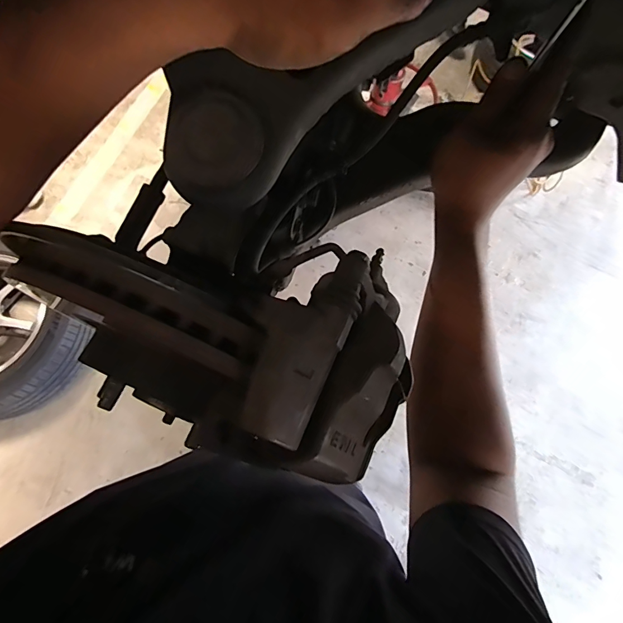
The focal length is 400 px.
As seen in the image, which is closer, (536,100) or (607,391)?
(536,100)

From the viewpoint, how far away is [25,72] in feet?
0.550

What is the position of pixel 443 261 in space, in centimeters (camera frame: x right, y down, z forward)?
(12.0, -4.5, 36.3)

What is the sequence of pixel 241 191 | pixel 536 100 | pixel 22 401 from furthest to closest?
1. pixel 22 401
2. pixel 536 100
3. pixel 241 191

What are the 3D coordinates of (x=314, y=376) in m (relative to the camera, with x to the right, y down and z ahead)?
(0.002, 0.035, 0.214)

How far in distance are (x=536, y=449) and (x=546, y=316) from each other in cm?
71.6

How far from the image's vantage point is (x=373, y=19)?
0.153 metres

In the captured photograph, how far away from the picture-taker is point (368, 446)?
28.5 cm

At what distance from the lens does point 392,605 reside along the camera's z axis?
0.228 m

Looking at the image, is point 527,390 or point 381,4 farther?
point 527,390

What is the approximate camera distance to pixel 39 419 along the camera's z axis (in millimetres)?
1535

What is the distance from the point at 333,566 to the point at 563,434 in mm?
1763

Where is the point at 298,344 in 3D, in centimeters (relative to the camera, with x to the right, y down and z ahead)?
(-0.7, 1.8, 21.2)

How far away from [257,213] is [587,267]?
6.499 ft

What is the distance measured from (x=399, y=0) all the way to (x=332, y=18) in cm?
2.6

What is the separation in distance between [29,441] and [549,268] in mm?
2341

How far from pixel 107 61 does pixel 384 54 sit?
16.2cm

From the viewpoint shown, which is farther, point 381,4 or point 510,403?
point 510,403

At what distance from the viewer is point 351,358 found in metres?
0.236

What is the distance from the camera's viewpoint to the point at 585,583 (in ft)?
4.278

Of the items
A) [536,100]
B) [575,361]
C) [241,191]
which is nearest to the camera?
[241,191]

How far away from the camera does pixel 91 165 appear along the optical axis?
2.030 meters

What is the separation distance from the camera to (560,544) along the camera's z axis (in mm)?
1339
